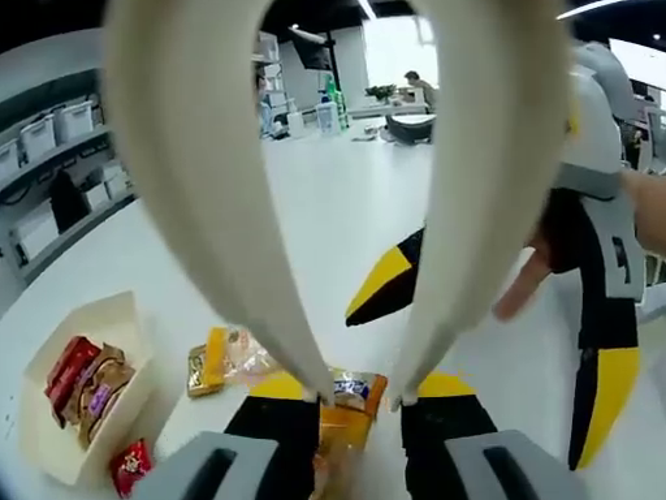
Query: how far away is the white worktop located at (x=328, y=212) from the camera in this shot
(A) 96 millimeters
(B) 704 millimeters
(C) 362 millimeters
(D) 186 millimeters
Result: (C) 362 millimeters
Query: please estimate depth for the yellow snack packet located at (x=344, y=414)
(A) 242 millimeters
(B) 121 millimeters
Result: (B) 121 millimeters
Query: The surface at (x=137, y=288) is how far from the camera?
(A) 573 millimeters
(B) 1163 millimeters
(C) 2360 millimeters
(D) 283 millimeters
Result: (D) 283 millimeters
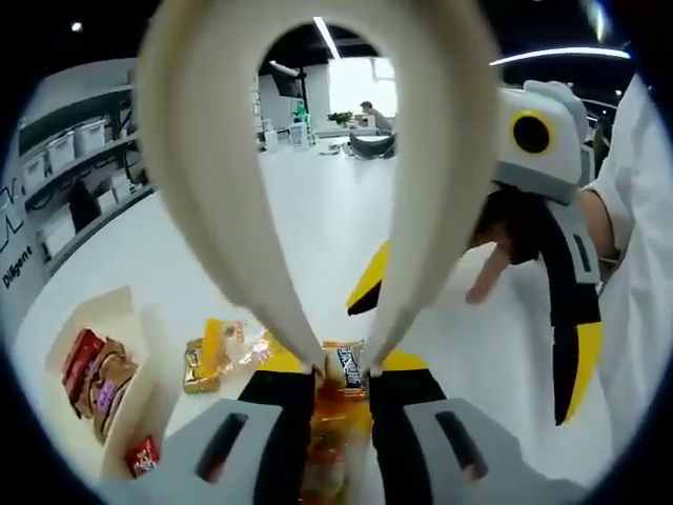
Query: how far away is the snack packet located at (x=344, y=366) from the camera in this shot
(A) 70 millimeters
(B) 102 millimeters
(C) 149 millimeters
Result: (B) 102 millimeters
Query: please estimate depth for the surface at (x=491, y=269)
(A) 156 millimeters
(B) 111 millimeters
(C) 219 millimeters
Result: (A) 156 millimeters
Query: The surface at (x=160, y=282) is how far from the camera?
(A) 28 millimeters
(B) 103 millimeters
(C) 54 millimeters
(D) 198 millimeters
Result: (D) 198 millimeters
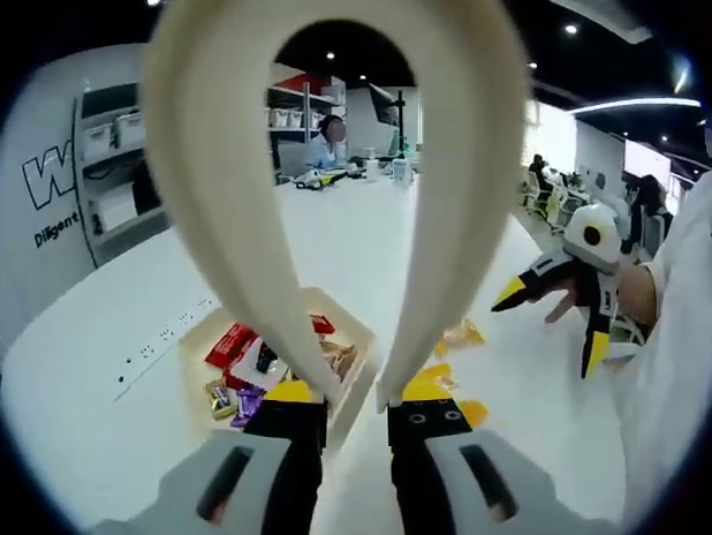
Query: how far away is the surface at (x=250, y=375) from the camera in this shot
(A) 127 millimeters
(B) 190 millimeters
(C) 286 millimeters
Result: (B) 190 millimeters
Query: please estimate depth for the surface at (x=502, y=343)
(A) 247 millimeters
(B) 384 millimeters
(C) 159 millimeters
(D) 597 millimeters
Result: (A) 247 millimeters
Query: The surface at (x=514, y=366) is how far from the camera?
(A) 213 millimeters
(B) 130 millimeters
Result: (A) 213 millimeters
